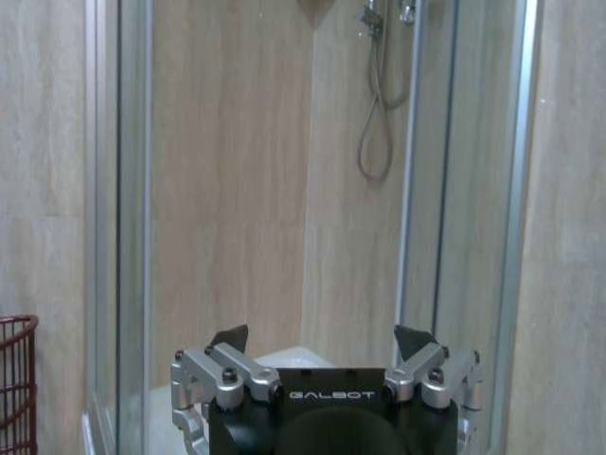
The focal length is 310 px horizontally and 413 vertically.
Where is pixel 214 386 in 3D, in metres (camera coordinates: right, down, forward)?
(-0.040, 0.051, 0.134)

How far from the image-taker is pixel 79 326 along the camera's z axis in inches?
35.67

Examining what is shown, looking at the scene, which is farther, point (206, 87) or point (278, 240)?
point (278, 240)

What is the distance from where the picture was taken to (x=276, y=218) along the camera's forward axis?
133.3cm

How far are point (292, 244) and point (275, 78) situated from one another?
21.12 inches

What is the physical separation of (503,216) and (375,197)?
42.1 centimetres

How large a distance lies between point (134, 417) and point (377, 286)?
79.3cm

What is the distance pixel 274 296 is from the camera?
4.432ft

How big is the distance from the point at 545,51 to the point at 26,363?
4.691 ft

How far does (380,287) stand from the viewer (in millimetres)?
1108

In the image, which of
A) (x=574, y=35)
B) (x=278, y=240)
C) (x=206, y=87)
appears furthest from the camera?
(x=278, y=240)

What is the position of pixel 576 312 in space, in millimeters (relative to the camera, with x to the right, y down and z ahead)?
(618, 140, 705)

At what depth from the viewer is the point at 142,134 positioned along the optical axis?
0.596 metres

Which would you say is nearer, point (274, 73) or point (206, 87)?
point (206, 87)

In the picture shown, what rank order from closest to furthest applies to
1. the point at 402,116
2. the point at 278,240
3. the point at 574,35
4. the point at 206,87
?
the point at 574,35 → the point at 402,116 → the point at 206,87 → the point at 278,240

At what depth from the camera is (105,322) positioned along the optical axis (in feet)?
3.003

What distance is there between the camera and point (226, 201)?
3.892ft

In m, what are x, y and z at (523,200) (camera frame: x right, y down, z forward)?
(0.549, -0.058, 0.781)

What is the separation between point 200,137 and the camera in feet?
3.625

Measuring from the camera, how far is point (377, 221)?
1.124m

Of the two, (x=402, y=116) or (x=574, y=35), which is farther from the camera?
(x=402, y=116)

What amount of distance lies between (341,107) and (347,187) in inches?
9.87

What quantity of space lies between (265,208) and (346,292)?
16.60 inches
